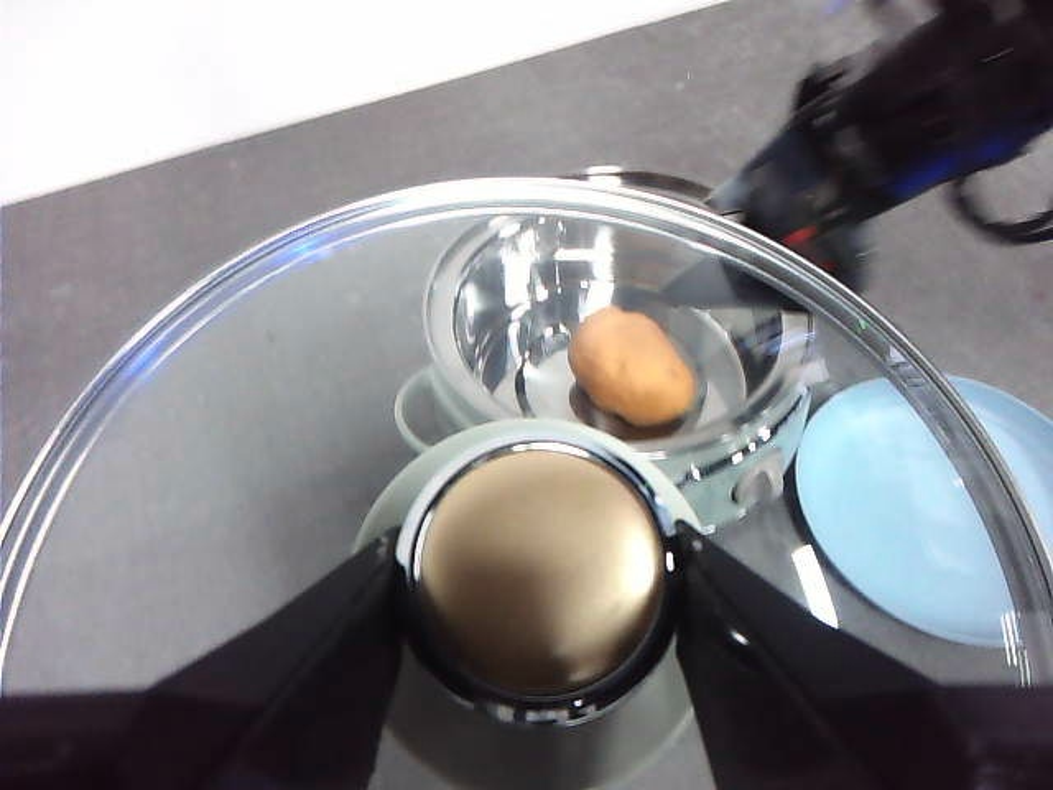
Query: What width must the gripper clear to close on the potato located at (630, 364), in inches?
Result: Something like 3.3 in.
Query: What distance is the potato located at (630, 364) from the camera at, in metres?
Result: 0.437 m, roughly.
